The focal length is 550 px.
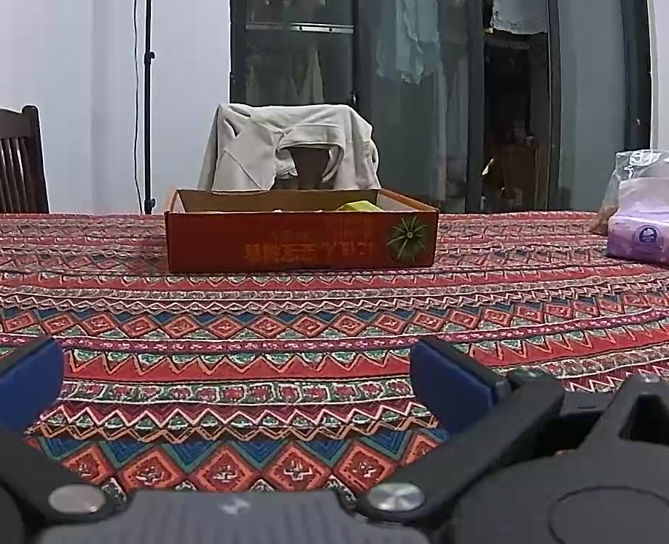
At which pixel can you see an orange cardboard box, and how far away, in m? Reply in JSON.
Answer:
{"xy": [302, 241], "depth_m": 0.629}

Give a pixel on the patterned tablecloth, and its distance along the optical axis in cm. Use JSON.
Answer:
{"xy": [243, 327], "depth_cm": 45.9}

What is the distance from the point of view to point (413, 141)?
111.05 inches

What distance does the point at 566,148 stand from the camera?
8.697 feet

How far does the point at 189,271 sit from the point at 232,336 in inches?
7.72

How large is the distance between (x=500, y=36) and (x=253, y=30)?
1714 mm

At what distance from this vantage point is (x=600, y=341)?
1.439 ft

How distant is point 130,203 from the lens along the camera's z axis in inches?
85.40

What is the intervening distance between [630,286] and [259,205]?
0.54m

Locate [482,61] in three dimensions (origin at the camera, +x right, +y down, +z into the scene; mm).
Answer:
(753, -989, 2451)

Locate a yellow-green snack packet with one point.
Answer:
[356,204]

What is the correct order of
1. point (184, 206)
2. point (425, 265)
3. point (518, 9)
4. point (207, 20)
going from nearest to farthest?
1. point (425, 265)
2. point (184, 206)
3. point (207, 20)
4. point (518, 9)

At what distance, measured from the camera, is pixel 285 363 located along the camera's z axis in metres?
0.39

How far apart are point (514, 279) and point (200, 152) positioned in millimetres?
1803

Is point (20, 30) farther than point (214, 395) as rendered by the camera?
Yes

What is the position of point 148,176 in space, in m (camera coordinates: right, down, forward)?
(-0.710, -0.360, 1.979)

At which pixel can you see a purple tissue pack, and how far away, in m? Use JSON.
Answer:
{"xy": [651, 224], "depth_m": 0.694}

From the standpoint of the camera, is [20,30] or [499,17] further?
[499,17]

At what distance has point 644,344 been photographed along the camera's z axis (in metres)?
0.43

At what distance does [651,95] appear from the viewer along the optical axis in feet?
8.55

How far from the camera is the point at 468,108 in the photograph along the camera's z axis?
2.54 metres
